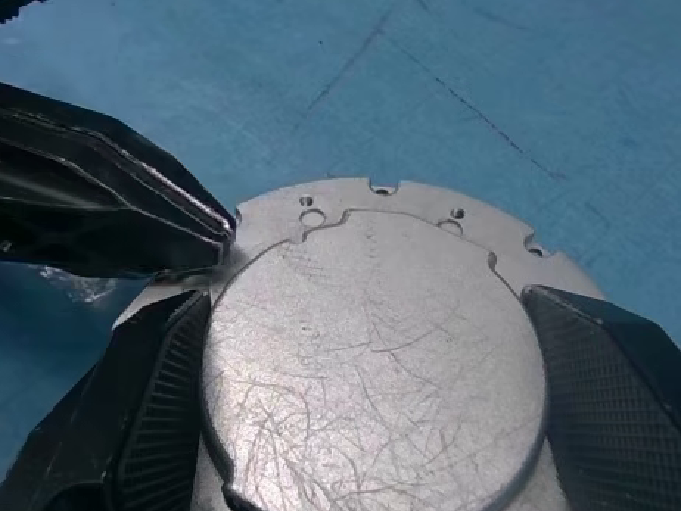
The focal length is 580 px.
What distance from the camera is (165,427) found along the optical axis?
0.245 feet

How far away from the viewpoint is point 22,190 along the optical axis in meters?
0.10

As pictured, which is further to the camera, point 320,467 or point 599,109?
point 599,109

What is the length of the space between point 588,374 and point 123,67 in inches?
7.16

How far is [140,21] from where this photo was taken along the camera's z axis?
0.22m

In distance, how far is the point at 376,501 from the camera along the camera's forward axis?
7.9 centimetres

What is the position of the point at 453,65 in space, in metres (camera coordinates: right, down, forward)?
(0.037, -0.063, 0.195)

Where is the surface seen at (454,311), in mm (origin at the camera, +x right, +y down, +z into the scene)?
(19, 9, 99)

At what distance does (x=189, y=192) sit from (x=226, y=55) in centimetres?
11.5

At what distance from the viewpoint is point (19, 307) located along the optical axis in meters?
0.14

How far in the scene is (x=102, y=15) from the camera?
22.0 centimetres

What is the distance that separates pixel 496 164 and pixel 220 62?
10.1cm

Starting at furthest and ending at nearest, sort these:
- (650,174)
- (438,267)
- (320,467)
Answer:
(650,174)
(438,267)
(320,467)

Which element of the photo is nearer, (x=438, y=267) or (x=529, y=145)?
(x=438, y=267)

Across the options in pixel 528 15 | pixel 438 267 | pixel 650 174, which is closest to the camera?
pixel 438 267

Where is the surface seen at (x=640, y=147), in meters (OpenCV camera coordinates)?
(0.087, -0.031, 0.173)

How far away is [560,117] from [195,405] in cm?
14.4

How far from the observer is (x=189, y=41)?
0.21 m

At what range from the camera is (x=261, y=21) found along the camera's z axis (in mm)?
214

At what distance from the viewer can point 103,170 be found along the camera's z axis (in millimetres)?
99

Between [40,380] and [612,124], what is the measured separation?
0.17 m

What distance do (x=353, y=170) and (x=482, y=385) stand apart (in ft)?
0.30

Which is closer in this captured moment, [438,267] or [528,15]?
[438,267]
